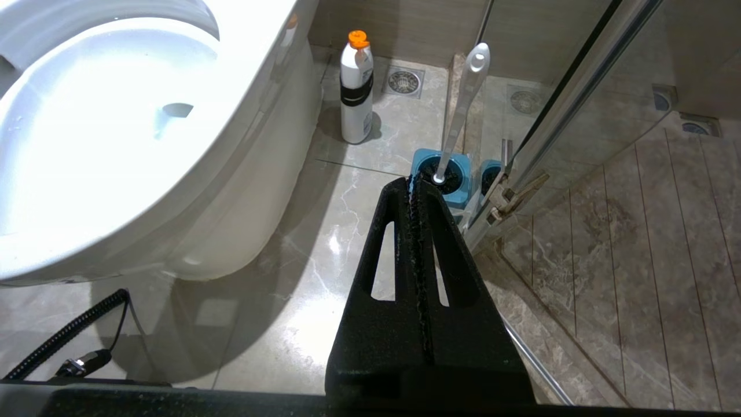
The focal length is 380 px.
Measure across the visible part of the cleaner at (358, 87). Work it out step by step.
Actual size ≈ 6.1 cm
Endpoints: (340, 87), (372, 87)
Size in the image = 372 - 340 = 32 px
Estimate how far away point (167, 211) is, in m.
0.370
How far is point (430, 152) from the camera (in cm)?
65.6
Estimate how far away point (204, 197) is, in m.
0.429
